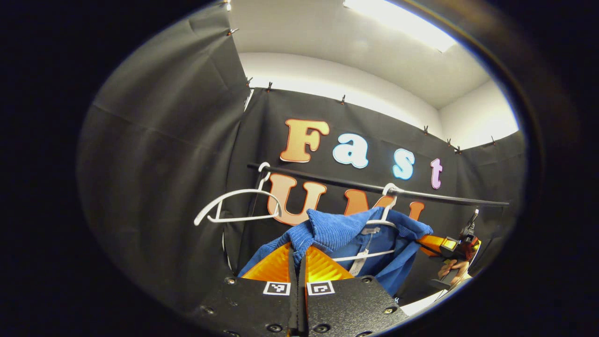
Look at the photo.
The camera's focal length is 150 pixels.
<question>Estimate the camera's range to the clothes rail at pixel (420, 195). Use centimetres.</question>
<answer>The clothes rail at pixel (420, 195) sits about 23.9 cm away.</answer>
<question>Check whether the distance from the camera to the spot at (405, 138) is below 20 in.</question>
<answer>No.</answer>
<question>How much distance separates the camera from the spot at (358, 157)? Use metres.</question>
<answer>Somewhere near 0.823 m.</answer>
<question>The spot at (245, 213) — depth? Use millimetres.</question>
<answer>I'd estimate 838 mm.</answer>
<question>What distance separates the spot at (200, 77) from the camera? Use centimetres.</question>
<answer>Estimated at 40.8 cm.</answer>
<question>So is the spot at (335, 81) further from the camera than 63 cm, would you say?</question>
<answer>Yes.</answer>
